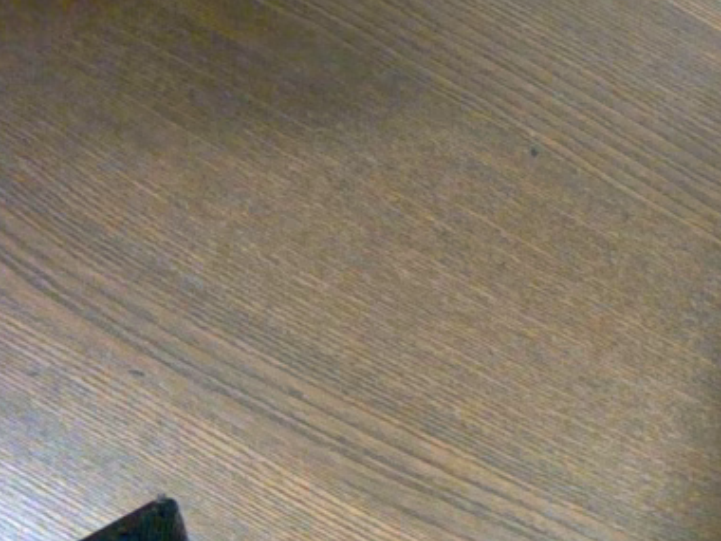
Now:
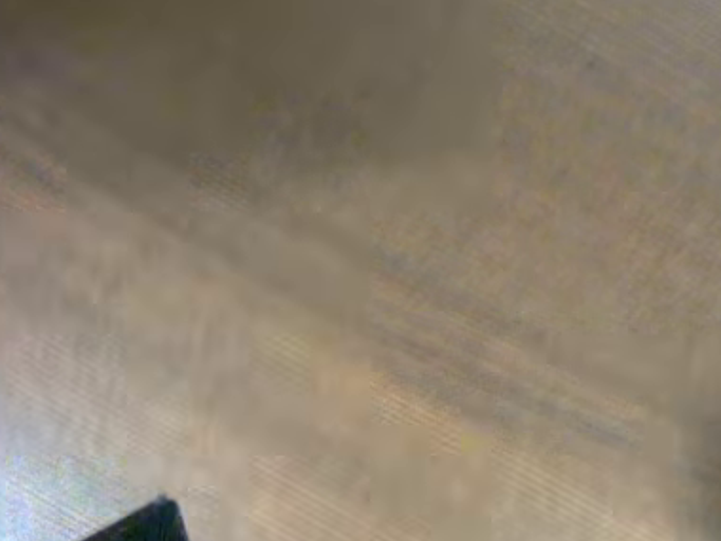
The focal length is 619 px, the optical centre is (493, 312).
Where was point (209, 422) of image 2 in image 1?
hidden
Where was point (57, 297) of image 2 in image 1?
[3, 402]
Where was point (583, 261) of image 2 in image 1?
[520, 355]
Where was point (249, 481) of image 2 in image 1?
out of view
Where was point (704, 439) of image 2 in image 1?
[636, 534]
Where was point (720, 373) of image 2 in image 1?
[654, 466]
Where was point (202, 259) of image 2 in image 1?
[144, 361]
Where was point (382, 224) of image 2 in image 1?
[321, 323]
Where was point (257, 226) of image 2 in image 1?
[198, 327]
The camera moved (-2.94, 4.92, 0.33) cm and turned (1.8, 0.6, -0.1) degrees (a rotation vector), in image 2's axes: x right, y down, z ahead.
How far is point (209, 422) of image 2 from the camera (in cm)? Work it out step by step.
Match in image 1: hidden, so can't triangulate
Depth ≈ 23.4 cm
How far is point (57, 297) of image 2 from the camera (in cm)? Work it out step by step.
Match in image 1: (3, 402)
Lens distortion: too large to triangulate
Depth ≈ 23.7 cm
